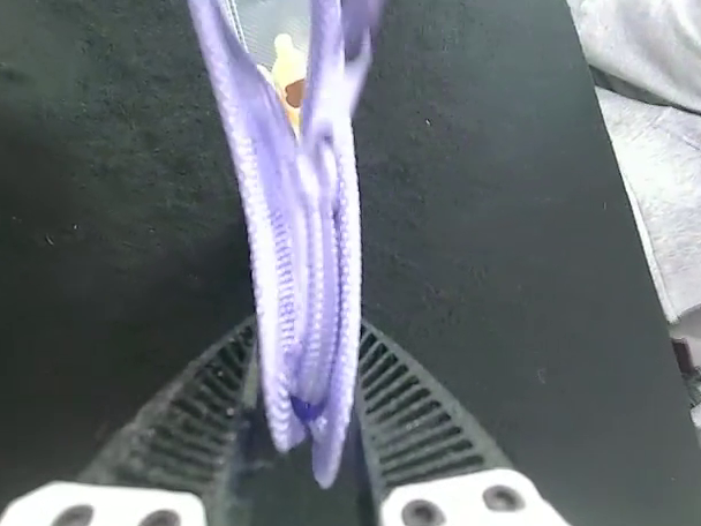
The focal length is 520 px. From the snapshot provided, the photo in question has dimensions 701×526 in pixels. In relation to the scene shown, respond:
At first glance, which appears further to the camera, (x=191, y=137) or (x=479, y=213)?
(x=479, y=213)

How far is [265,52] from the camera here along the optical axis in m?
0.291

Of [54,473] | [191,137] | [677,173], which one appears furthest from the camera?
[677,173]

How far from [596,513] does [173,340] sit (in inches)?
12.35

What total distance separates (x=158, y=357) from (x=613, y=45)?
565 millimetres

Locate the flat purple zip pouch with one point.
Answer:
(283, 209)

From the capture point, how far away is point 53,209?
23.9 centimetres

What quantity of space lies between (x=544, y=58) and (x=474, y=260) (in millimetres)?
201

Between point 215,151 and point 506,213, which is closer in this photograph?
point 215,151

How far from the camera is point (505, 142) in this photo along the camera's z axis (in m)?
0.396

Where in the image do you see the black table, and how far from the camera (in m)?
(97, 219), 0.247 m

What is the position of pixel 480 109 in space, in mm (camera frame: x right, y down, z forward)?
(96, -114, 389)

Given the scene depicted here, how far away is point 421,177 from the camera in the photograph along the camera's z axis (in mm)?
350

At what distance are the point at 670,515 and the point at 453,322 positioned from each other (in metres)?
0.246

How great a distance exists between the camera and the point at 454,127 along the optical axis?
37.3 cm

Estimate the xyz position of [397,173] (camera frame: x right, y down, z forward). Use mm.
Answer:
(30, -58, 340)

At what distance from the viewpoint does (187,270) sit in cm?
26.3

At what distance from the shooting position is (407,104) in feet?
1.168

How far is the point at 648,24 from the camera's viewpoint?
0.545m
